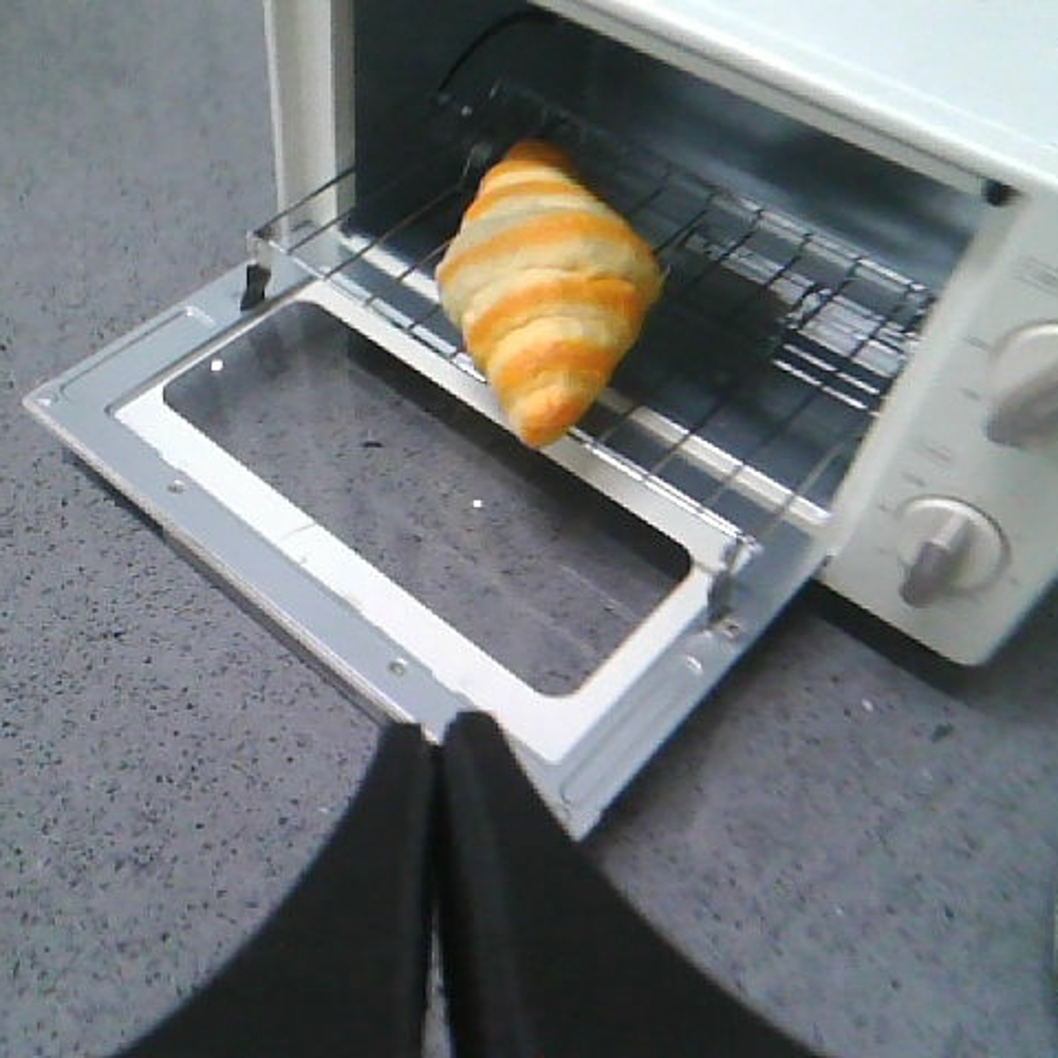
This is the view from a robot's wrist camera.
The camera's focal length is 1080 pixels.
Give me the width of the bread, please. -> 0.074 meters
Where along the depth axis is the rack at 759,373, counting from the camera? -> 0.475 meters
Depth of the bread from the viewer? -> 0.385 meters
